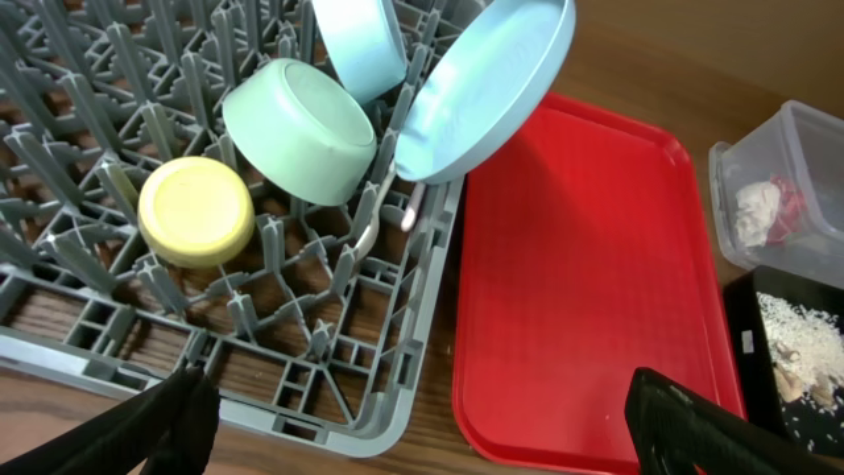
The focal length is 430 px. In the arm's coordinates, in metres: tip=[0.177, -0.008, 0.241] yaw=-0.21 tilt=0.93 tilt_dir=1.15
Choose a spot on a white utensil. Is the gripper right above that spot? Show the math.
White utensil: pixel (367, 226)
Going straight down, the gripper lands at: (330, 423)
Gap right in the image ≈ 0.013 m
Gap up in the image ≈ 0.144 m
Image right, in the arm's axes = (cos(yaw), sin(yaw)) = (cos(-0.21), sin(-0.21)) = (0.978, -0.208)
Image up, in the arm's axes = (-sin(yaw), cos(yaw)) = (0.208, 0.978)
Move = gap right * image right + gap up * image up = 0.013 * (0.978, -0.208) + 0.144 * (0.208, 0.978) = (0.043, 0.138) m
New position = tip + move = (0.177, -0.008) + (0.043, 0.138) = (0.220, 0.130) m
Length of the move = sqrt(0.043^2 + 0.138^2) = 0.145 m
Lined up (within 0.02 m)? 0.145 >= 0.02, so no
